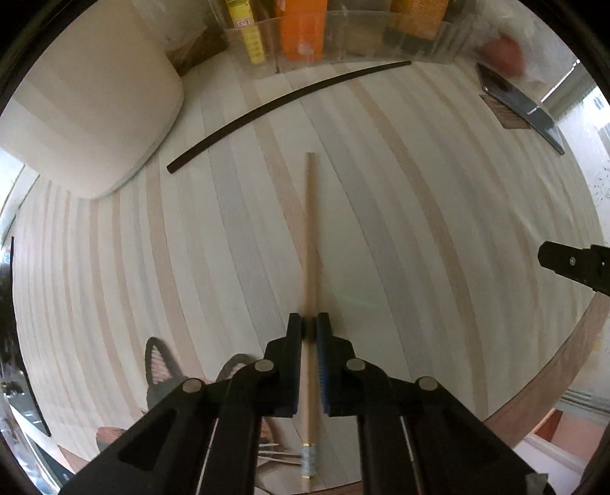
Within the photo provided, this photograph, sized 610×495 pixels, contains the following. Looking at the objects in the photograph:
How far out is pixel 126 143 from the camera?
0.397 feet

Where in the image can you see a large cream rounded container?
(91,99)

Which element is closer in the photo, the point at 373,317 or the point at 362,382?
the point at 362,382

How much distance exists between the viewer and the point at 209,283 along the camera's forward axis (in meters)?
0.12

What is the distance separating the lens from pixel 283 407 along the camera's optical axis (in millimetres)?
63

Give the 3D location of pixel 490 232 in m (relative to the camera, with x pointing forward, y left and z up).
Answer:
(0.114, -0.116, 0.017)

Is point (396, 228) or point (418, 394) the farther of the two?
point (396, 228)

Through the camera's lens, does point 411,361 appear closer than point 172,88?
Yes

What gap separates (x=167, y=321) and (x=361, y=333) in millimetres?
114

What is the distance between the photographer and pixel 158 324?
121mm

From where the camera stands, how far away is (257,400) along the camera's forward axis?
0.06m

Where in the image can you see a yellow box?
[248, 34]

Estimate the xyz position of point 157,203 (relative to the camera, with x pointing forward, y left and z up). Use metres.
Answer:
(0.129, 0.099, 0.036)

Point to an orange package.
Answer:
[302, 27]

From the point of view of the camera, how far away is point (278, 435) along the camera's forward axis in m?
0.11

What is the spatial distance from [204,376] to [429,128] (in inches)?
8.47

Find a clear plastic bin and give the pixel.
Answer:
[343,50]

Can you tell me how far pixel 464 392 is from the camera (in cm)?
10.7

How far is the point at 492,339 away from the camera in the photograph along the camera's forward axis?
0.356ft

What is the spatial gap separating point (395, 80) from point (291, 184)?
0.407 feet

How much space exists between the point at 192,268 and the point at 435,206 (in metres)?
0.14
